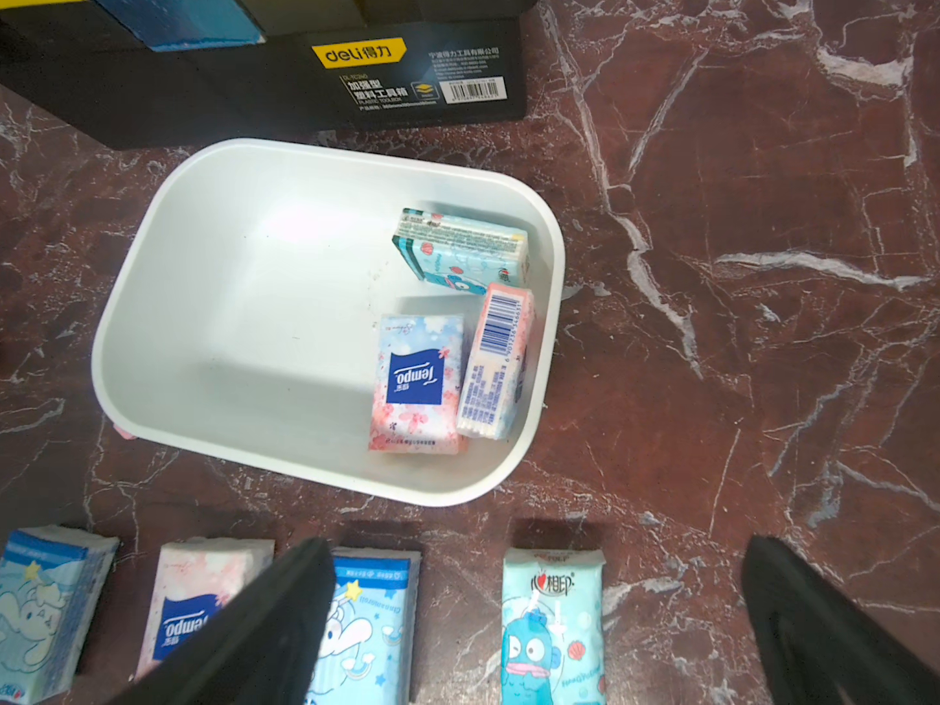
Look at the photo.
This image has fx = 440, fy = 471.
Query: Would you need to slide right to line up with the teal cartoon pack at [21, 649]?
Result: No.
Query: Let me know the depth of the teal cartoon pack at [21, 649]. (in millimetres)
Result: The depth is 234 millimetres.
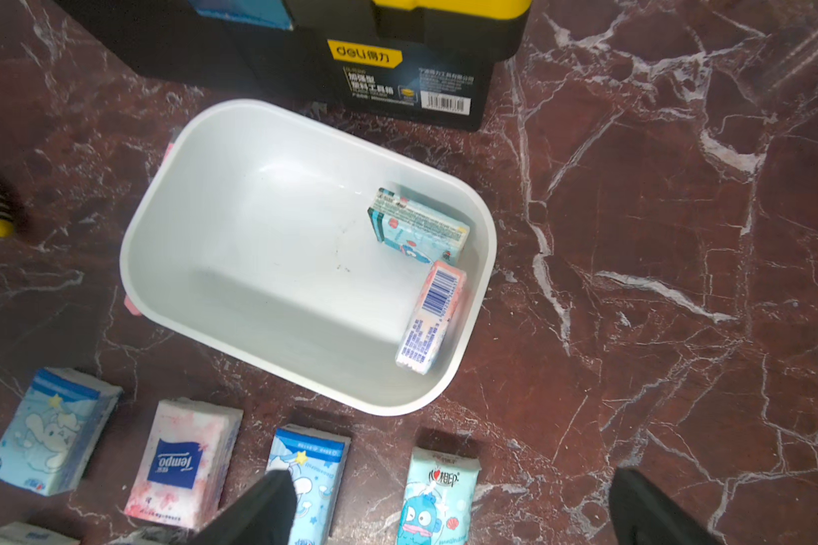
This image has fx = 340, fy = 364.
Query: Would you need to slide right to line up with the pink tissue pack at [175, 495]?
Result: No.
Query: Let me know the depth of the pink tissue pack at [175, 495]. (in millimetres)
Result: The depth is 239 millimetres.
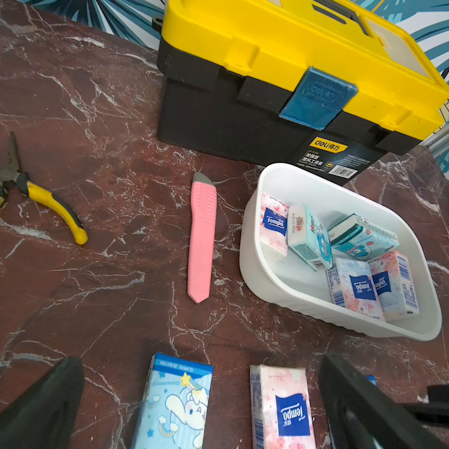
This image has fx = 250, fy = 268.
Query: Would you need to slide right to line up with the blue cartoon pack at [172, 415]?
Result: No.
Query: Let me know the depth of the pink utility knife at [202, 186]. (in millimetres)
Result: The depth is 327 millimetres.
